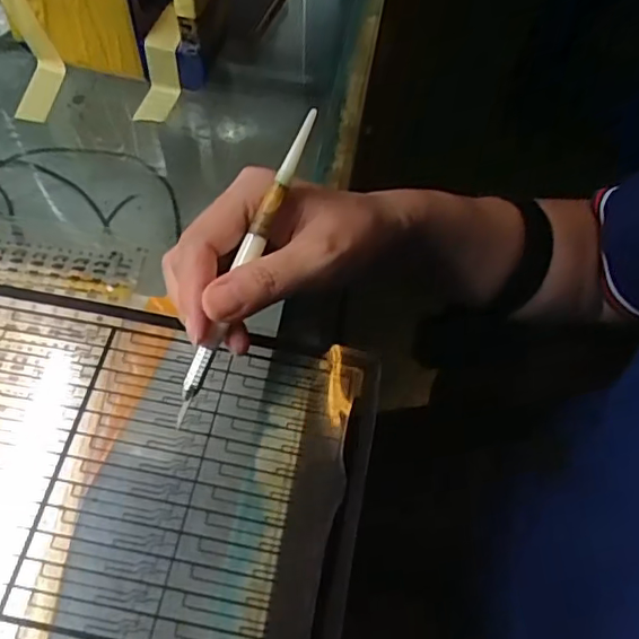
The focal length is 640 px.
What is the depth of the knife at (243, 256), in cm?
28.3
